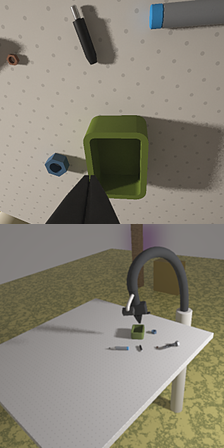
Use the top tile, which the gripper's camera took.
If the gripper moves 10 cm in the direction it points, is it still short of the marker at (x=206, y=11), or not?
No
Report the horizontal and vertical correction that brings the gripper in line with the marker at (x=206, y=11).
Right by 8.7 cm and up by 12.0 cm
